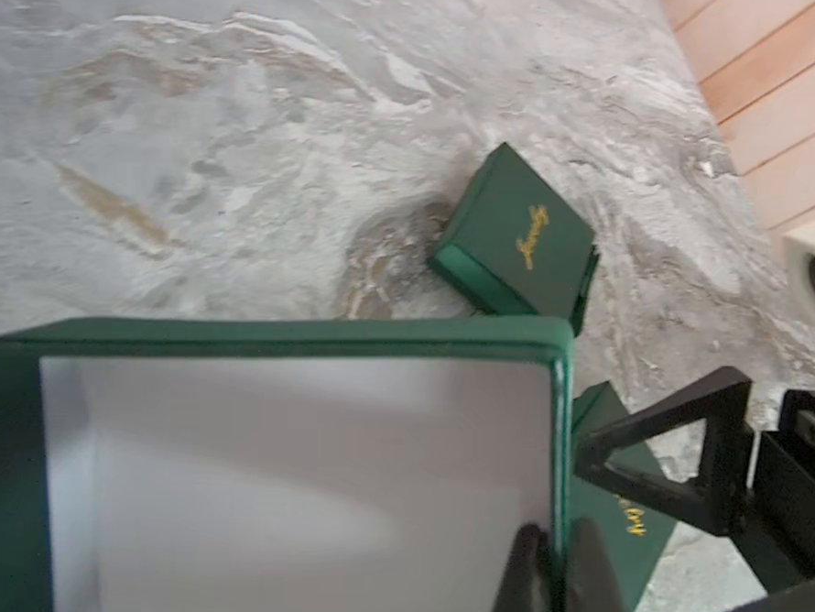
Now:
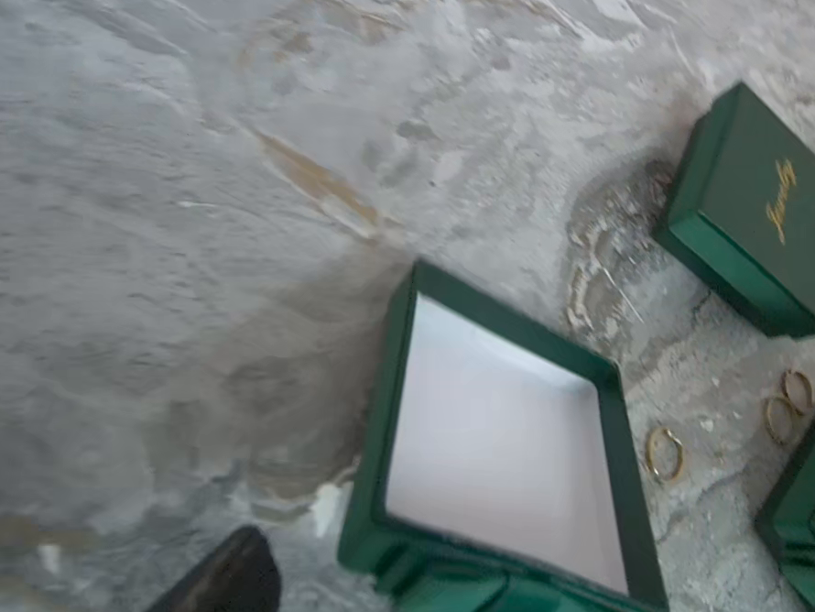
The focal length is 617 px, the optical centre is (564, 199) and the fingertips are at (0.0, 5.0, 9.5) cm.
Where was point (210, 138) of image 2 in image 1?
[8, 166]
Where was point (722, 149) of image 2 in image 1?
[481, 194]
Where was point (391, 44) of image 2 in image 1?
[192, 96]
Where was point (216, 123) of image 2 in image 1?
[16, 153]
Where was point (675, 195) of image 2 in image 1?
[445, 231]
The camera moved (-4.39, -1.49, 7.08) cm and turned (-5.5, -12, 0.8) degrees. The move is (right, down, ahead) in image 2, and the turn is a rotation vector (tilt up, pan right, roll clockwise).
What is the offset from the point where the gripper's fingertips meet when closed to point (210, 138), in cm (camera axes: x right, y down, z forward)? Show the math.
Match in image 1: (8, 166)
Lens distortion: small, but non-square pixels can throw off triangulation
Depth by eye: about 19.3 cm
Right of the camera = (x - centre x) * depth / focal length = (210 - 564) * 19.3 / 617 = -11.1 cm
Down from the camera = (y - centre y) * depth / focal length = (138 - 199) * 19.3 / 617 = -1.9 cm
From the fingertips = (right, down, depth) - fingertips = (-11.1, -1.9, 19.3) - (0.0, 5.0, 9.5) = (-11.1, -6.9, 9.8) cm
Between the fingers? no
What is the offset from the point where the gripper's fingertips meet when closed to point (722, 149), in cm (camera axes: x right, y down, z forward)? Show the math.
Match in image 1: (481, 194)
Lens distortion: small
Without the rotation = (481, 194) rotated by (5.5, 12, -0.8) degrees = (610, 135)
Disparity in x = 610 - 722 = -112 px
Pixels from centre = 610 - 564 = 46 px
Depth = (focal length * move right - pixels from centre * move ahead) / disparity = (617 * (-4.39) - 46 * 7.08) / (-112) = (-2708.63 - 325.68) / (-112) = -3034.31 / (-112) = 27.1 cm
Right of the camera: about 6.9 cm
Down from the camera: about -2.0 cm
From the fingertips = (right, down, depth) - fingertips = (6.9, -2.0, 27.1) - (0.0, 5.0, 9.5) = (6.9, -7.0, 17.6) cm
Between the fingers? no
